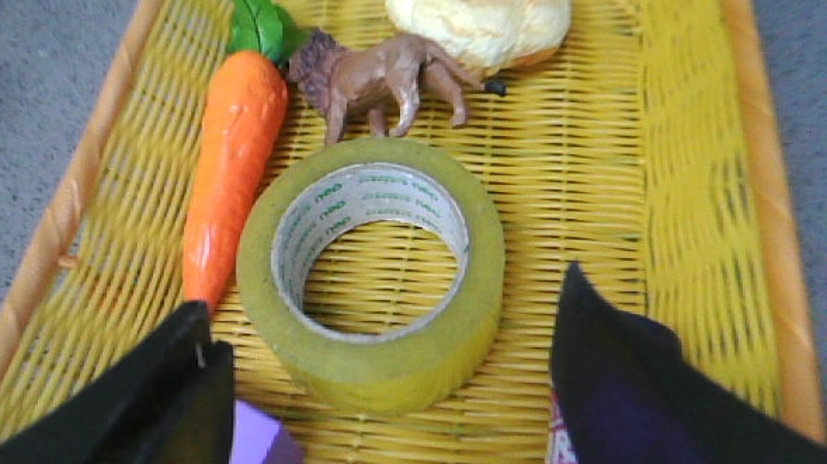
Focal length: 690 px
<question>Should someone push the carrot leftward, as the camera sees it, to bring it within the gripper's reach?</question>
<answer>no</answer>
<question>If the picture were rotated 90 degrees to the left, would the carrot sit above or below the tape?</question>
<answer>below</answer>
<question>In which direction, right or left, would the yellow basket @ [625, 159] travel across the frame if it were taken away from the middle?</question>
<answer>right</answer>
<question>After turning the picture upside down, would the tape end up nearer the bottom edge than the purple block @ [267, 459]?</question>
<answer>yes</answer>
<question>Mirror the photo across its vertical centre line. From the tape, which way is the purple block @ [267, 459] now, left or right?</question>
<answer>right</answer>
